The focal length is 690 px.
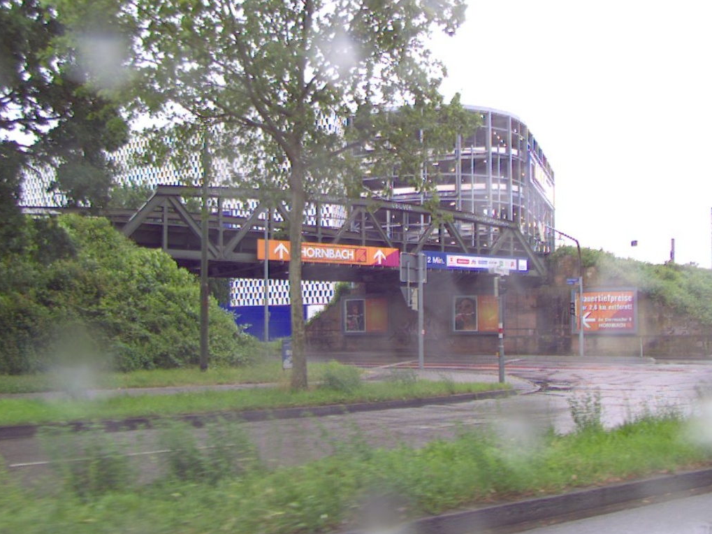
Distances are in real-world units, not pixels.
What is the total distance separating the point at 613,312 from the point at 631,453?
4082 cm

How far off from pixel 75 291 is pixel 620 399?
22.5 m

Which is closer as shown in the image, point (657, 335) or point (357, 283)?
point (657, 335)

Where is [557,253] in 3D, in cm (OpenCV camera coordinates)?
(1348, -80, 4706)

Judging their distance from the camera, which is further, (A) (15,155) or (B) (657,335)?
(B) (657,335)

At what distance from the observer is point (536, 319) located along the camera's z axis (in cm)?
4677

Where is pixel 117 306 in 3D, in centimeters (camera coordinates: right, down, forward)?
(-894, 142, 2536)

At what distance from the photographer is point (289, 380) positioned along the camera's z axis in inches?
599

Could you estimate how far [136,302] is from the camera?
26.3 m

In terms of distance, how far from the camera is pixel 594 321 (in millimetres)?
45136

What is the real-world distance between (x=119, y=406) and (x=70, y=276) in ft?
53.2

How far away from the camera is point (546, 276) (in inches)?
1870

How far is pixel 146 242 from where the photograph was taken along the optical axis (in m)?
33.2

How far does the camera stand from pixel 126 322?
24.7 metres

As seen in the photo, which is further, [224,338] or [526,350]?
[526,350]

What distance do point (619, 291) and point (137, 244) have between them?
30.3 m

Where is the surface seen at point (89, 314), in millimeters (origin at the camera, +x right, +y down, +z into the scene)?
(-9707, 1657, 24538)

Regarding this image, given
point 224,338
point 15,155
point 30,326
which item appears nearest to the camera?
point 15,155

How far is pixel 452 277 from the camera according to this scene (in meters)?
49.4

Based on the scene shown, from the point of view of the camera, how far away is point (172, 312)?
26.1 m

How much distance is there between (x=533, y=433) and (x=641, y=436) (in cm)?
105

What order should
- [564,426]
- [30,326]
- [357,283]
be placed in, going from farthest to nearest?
[357,283], [30,326], [564,426]

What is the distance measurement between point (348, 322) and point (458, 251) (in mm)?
11903
